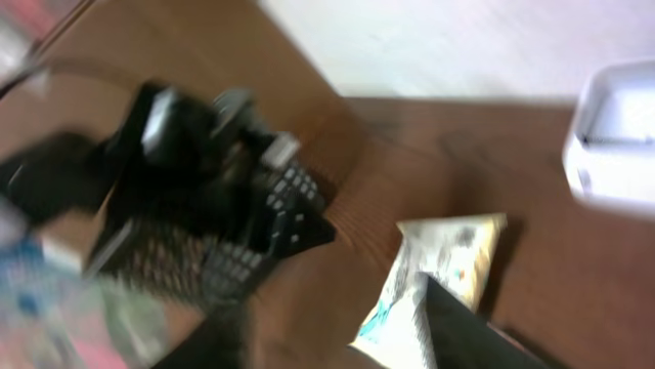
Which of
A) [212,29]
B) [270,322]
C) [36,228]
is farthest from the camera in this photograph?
[212,29]

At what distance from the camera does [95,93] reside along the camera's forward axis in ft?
2.619

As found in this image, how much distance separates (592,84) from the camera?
359mm

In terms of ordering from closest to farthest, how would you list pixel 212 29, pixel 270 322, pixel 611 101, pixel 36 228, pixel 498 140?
pixel 36 228 < pixel 611 101 < pixel 498 140 < pixel 270 322 < pixel 212 29

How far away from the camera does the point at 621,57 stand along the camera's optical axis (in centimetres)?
35.7

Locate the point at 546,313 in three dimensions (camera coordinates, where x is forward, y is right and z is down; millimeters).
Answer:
(325, 219, 129)

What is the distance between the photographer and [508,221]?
0.412 m

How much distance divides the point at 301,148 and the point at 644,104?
77.5cm

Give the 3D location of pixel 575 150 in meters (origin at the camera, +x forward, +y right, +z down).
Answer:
(0.341, 0.261, -0.034)

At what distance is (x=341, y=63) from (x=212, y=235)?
0.679 m

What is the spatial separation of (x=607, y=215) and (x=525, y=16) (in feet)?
0.805

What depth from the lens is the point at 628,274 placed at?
0.303 metres

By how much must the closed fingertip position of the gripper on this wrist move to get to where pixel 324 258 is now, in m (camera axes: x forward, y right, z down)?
(0.507, 0.001, 0.102)

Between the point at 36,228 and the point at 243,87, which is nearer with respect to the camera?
the point at 36,228

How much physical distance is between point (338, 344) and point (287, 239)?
0.236m

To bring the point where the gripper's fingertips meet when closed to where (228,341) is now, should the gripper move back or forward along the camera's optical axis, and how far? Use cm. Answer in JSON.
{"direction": "back", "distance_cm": 3.0}

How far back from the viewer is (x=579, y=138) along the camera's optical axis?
0.343 m

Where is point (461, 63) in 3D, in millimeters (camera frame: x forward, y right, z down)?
(544, 225, -197)

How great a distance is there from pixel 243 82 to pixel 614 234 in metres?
0.878

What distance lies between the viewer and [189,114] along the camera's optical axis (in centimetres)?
27.9

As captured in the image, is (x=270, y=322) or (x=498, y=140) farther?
(x=270, y=322)

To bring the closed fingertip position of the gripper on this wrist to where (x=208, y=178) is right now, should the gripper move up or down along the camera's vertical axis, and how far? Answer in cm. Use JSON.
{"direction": "up", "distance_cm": 3.9}

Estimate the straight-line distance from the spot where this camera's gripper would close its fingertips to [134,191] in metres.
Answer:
0.254

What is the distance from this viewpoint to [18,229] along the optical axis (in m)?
0.256

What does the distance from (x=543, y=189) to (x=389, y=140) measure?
338 millimetres

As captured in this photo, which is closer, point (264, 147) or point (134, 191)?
point (134, 191)

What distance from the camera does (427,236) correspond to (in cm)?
38.3
